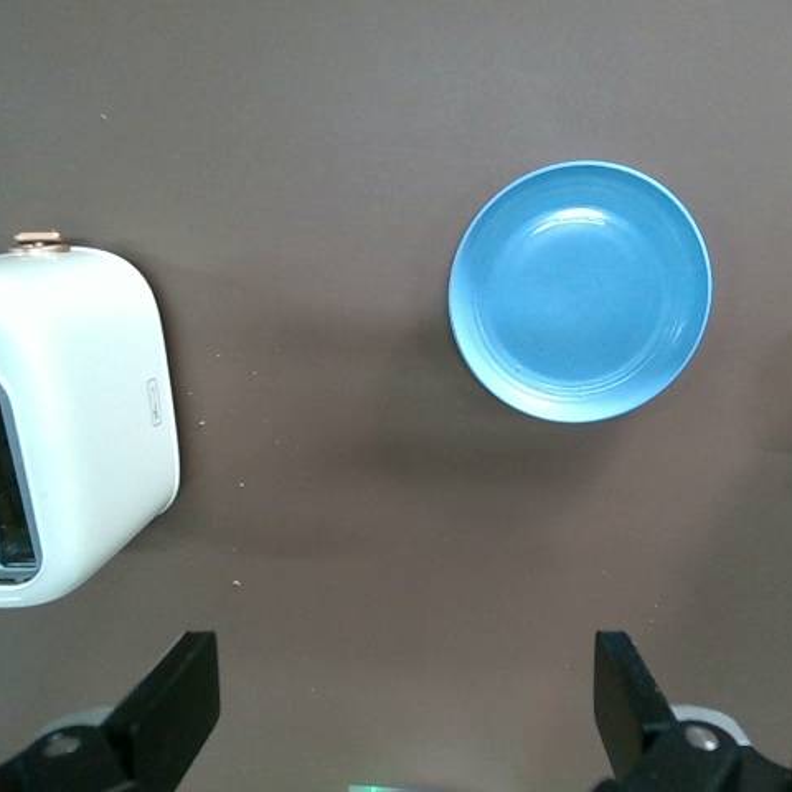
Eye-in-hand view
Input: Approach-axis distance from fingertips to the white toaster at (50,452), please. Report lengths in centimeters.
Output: 22.6 centimeters from the fingertips.
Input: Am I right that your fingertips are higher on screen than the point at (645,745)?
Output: Yes.
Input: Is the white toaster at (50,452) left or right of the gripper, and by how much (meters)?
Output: That's 0.234 meters to the left.
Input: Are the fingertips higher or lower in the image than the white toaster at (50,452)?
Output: In the image, the fingertips appear lower than the white toaster at (50,452).
